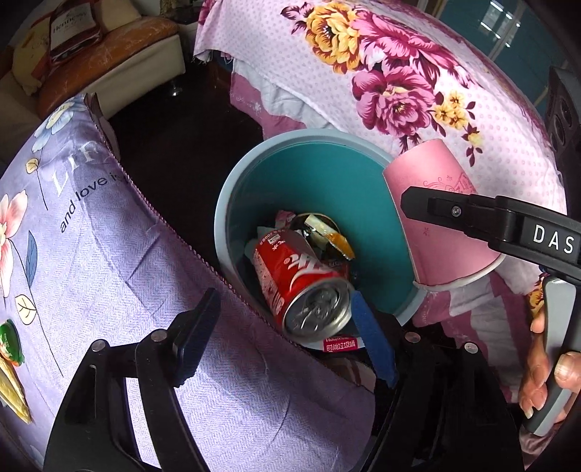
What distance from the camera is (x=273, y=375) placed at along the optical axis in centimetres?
12.2

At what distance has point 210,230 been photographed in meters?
0.690

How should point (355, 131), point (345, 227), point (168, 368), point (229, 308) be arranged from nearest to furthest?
point (168, 368) → point (229, 308) → point (355, 131) → point (345, 227)

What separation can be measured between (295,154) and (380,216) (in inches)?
5.89

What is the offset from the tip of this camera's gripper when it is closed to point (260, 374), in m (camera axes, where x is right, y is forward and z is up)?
(-0.014, -0.012, -0.051)

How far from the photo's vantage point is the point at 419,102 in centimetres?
21.4

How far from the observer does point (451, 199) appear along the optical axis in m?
0.085

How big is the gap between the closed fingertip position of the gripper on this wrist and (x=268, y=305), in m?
0.057

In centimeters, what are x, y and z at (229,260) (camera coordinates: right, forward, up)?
(-4.5, 18.0, -2.0)

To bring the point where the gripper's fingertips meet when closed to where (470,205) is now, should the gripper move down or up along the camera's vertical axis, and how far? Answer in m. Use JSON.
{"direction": "up", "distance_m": 0.049}

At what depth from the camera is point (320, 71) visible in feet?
0.934

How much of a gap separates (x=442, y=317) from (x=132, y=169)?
1.093 m

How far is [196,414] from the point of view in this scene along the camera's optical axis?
0.316 feet

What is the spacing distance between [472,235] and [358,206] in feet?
0.843

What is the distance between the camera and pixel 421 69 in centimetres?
18.1

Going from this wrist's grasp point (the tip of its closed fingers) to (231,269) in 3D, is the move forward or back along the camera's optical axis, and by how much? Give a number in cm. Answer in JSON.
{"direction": "forward", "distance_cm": 4.7}

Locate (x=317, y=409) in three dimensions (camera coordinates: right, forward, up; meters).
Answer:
(0.023, 0.118, -0.120)

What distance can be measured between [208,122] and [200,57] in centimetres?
36.1

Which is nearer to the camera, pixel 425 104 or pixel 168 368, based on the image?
pixel 168 368

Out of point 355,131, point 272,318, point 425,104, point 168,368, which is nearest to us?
point 168,368

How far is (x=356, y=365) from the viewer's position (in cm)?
20.7

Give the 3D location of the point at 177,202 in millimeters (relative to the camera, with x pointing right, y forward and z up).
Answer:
(-371, 703, 117)

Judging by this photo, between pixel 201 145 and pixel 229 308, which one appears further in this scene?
pixel 201 145

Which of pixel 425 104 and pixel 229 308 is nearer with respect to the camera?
pixel 229 308

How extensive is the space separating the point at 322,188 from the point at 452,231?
0.251 metres

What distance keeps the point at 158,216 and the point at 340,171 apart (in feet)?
0.769

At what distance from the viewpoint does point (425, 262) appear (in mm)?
118
